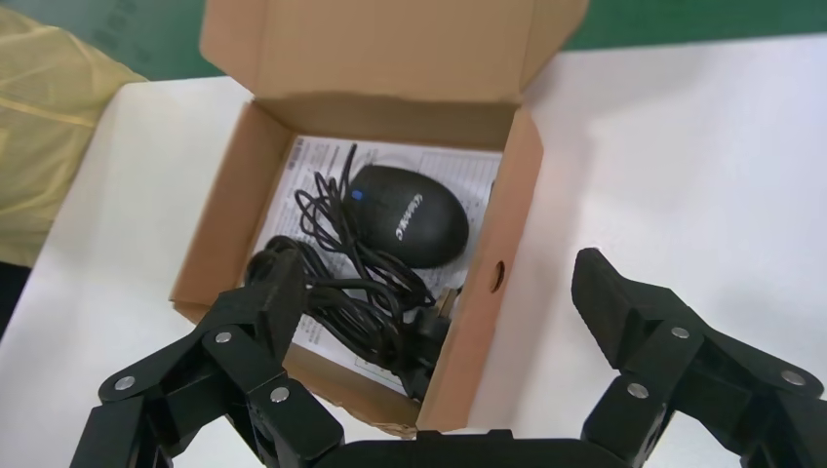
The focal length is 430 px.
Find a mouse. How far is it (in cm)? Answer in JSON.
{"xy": [406, 210], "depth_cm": 25.8}
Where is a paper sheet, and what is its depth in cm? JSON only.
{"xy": [463, 170], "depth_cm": 29.1}
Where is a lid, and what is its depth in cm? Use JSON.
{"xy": [438, 51], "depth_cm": 25.9}
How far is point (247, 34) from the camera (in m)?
0.347
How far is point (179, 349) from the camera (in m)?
0.099
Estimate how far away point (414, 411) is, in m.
0.252
